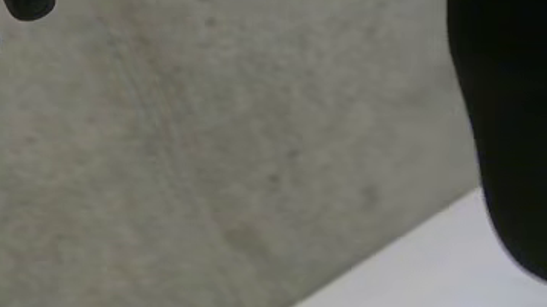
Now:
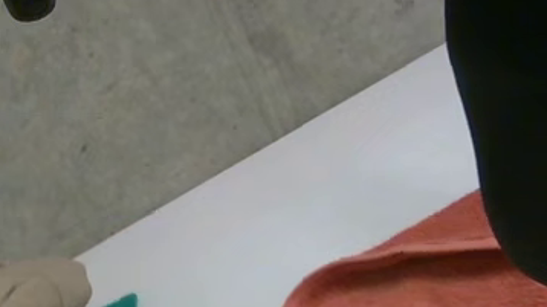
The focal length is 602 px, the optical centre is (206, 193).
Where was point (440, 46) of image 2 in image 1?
[406, 235]
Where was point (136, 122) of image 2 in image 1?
out of view
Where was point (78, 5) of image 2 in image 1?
[62, 216]
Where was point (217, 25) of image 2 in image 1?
[195, 226]
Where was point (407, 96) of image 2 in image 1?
[376, 297]
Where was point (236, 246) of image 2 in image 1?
out of view
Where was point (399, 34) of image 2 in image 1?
[367, 225]
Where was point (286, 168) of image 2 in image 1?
out of view
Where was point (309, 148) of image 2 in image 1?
out of view
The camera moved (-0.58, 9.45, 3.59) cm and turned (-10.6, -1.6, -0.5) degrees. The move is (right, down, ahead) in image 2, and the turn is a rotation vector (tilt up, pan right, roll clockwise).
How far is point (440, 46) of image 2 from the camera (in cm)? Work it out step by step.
Same point in image 1: (406, 235)
Lens distortion: small
With the camera's turn undone = (406, 235) rotated by (10.6, 1.6, 0.5) degrees = (426, 125)
Parallax in y = 125 - 46 = 79 px
Pixels from centre = 125 - 193 = -68 px
Depth = (focal length * move down - pixels from centre * move ahead) / parallax = (602 * 9.45 - (-68) * 3.59) / 79 = (5688.9 - (-244.12)) / 79 = 5933.02 / 79 = 75.1 cm
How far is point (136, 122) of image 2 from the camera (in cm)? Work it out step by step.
Same point in image 1: out of view, so can't triangulate
Depth ~ 65.5 cm
